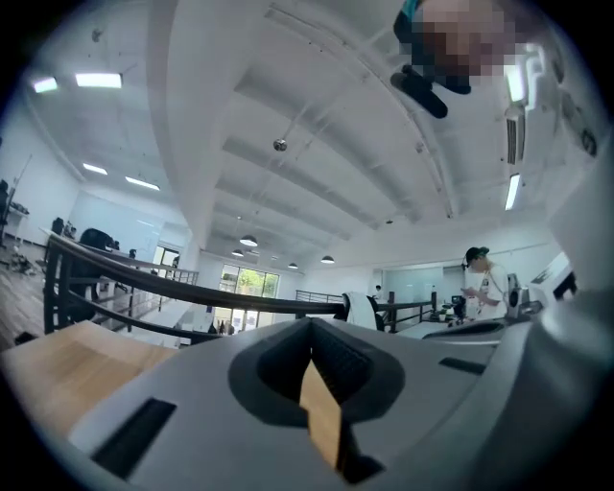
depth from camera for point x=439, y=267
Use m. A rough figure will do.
3.47 m
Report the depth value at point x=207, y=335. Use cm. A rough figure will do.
57 cm
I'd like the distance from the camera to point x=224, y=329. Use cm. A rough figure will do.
514 cm
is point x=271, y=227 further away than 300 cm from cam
yes
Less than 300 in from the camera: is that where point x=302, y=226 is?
yes
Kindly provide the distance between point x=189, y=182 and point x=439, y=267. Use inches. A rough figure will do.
258 in
